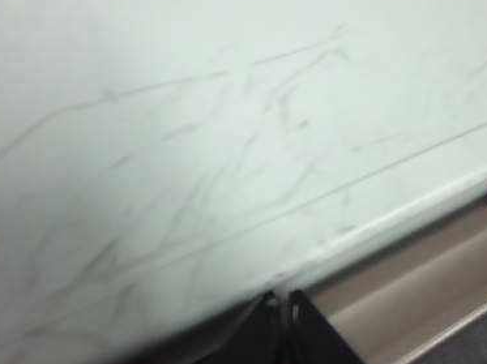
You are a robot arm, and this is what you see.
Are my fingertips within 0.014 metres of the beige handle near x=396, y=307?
No

